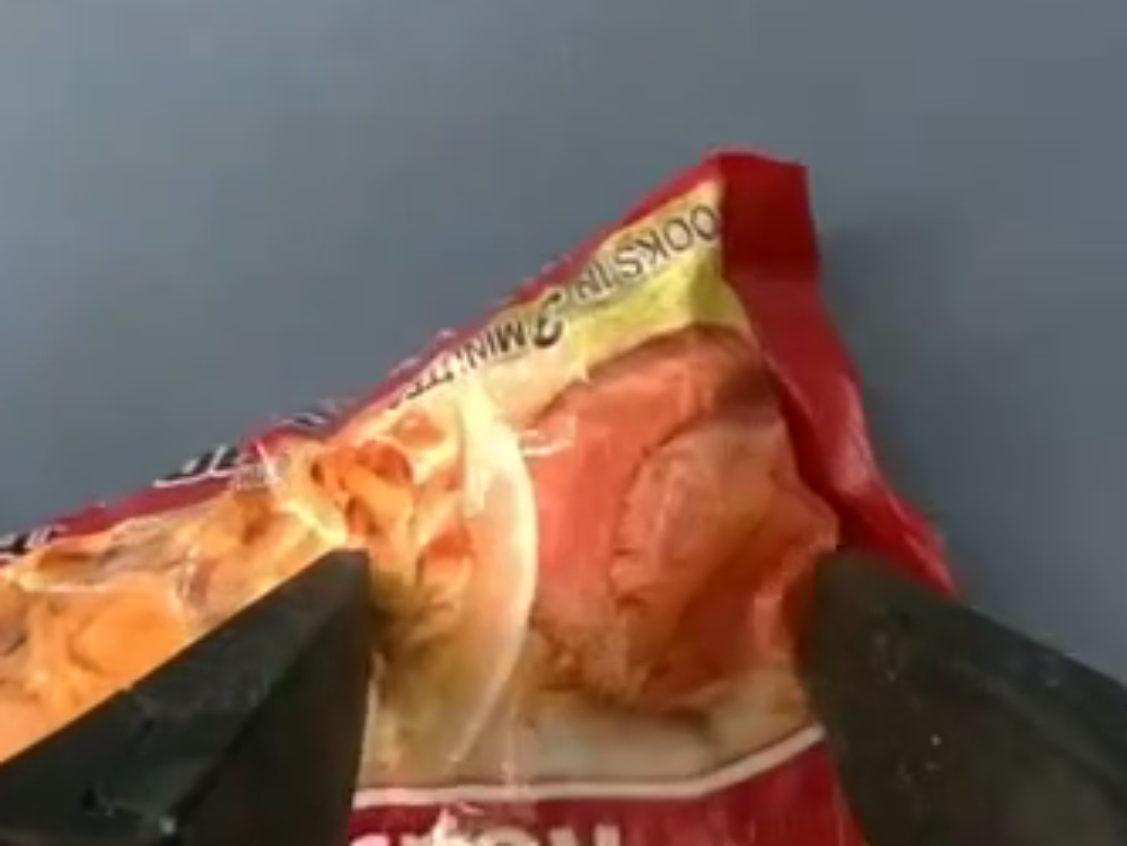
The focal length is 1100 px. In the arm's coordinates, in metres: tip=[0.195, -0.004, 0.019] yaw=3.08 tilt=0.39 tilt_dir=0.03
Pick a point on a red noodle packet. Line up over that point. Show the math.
Red noodle packet: pixel (583, 549)
Where the gripper would land: (595, 597)
Offset right in the image ≈ 0.001 m
Offset up in the image ≈ 0.011 m
Image right, in the arm's axes = (cos(yaw), sin(yaw)) = (cos(3.08), sin(3.08)) = (-0.998, 0.062)
Image up, in the arm's axes = (-sin(yaw), cos(yaw)) = (-0.062, -0.998)
Move = offset right · image right + offset up · image up = 0.001 · (-0.998, 0.062) + 0.011 · (-0.062, -0.998) = (-0.002, -0.011) m
Goal = tip + move = (0.195, -0.004) + (-0.002, -0.011) = (0.193, -0.015) m
Length of the move = √((-0.002)² + (-0.011)²) = 0.011 m
Lined up to begin with (within 0.02 m)? 0.011 < 0.02, so yes
